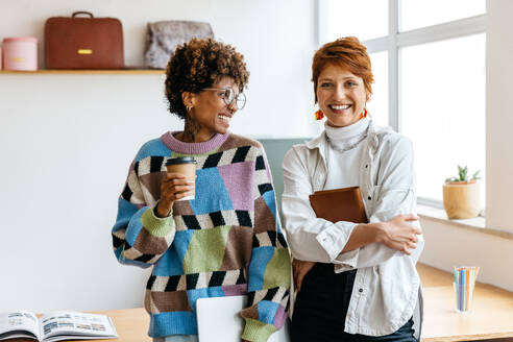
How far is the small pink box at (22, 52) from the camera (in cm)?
383.6
